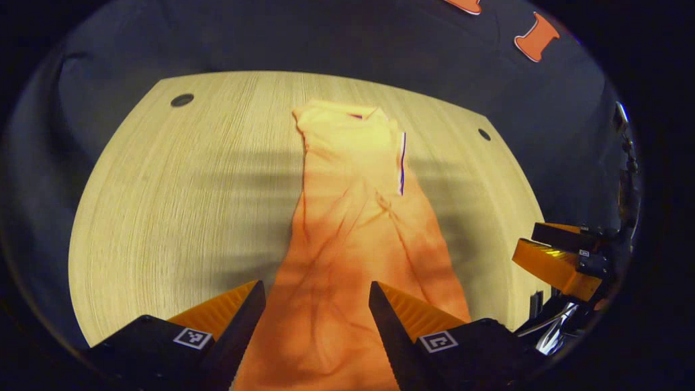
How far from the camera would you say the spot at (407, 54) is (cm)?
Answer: 43.4cm
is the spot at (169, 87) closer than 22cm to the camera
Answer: no
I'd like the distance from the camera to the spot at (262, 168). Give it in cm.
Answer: 29.7cm
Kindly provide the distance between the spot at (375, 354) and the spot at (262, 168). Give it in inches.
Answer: 12.7in
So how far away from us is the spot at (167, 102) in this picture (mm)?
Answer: 325mm
